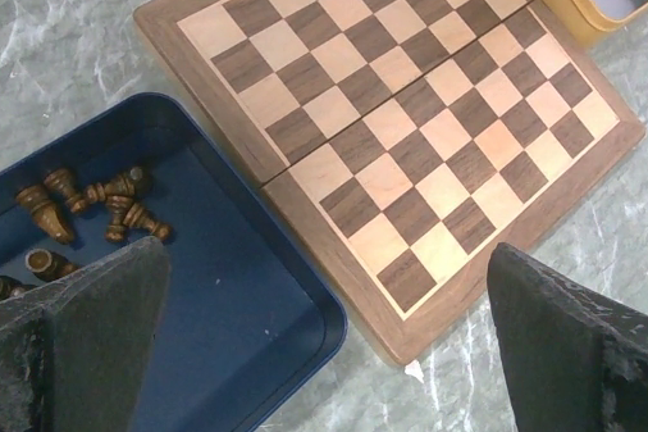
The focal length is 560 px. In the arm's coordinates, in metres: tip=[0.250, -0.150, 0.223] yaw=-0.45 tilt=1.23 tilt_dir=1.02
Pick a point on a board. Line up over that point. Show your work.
Board: pixel (415, 110)
Spot straight below the gripper: (241, 319)
Error right in the picture ≈ 0.109 m
Error up in the picture ≈ 0.146 m
Picture right, in the arm's axes = (cos(yaw), sin(yaw)) = (cos(-0.45), sin(-0.45)) = (0.900, -0.435)
Picture up, in the arm's axes = (-sin(yaw), cos(yaw)) = (0.435, 0.900)
Move = error right * picture right + error up * picture up = 0.109 * (0.900, -0.435) + 0.146 * (0.435, 0.900) = (0.162, 0.084) m
Target = tip + move = (0.250, -0.150) + (0.162, 0.084) = (0.412, -0.066) m
Length of the move = sqrt(0.162^2 + 0.084^2) = 0.182 m
Already lined up (within 0.02 m)? 0.182 >= 0.02, so no
